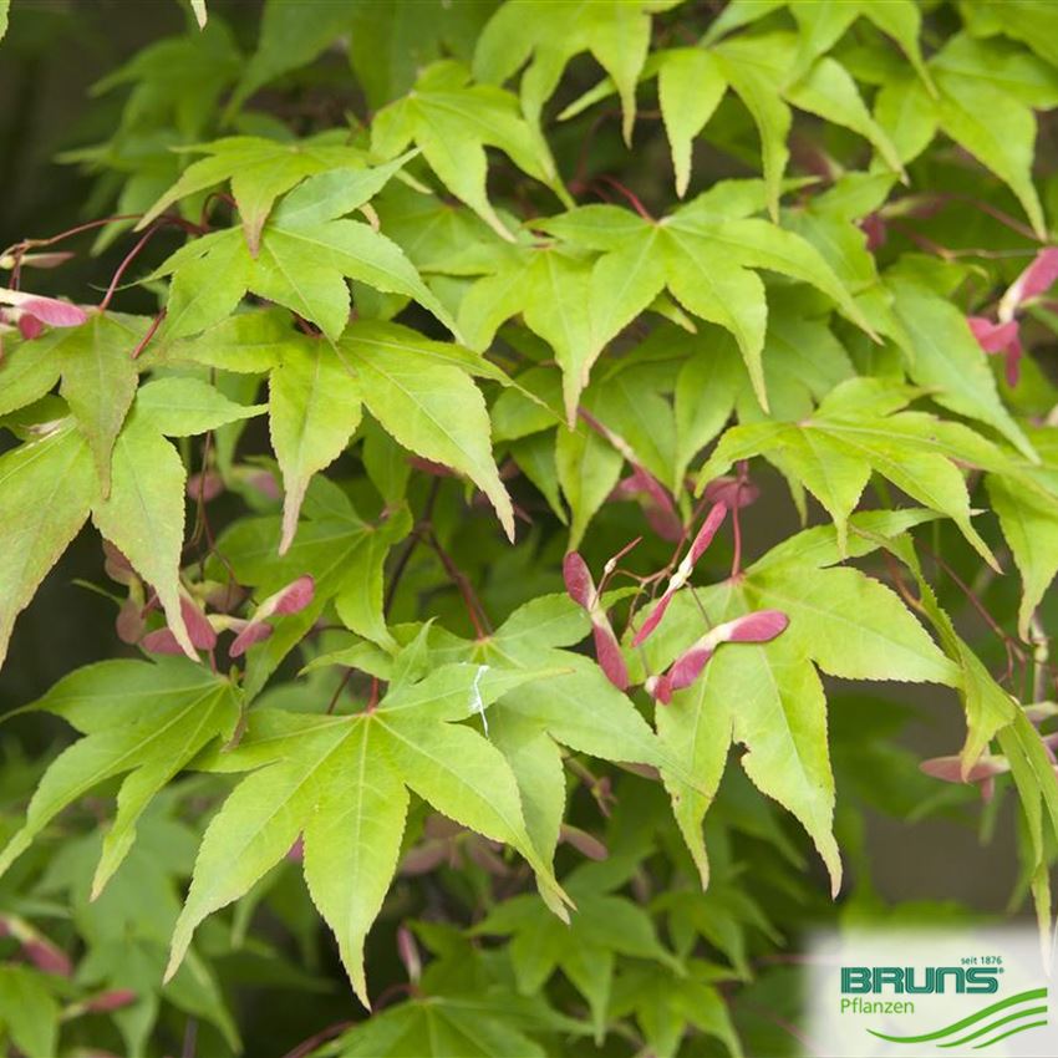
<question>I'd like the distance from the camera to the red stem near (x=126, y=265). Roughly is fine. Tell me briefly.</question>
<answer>393 millimetres or so.</answer>
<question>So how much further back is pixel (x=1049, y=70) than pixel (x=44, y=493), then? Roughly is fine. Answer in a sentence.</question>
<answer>It's 98 millimetres farther away.</answer>
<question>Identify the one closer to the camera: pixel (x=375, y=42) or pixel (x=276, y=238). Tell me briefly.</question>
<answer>Looks like pixel (x=276, y=238).</answer>
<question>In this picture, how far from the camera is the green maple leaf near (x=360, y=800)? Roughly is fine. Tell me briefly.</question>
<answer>359 millimetres from the camera.</answer>
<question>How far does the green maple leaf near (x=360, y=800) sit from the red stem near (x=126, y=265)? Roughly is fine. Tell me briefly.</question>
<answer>Estimated: 110 millimetres.</answer>
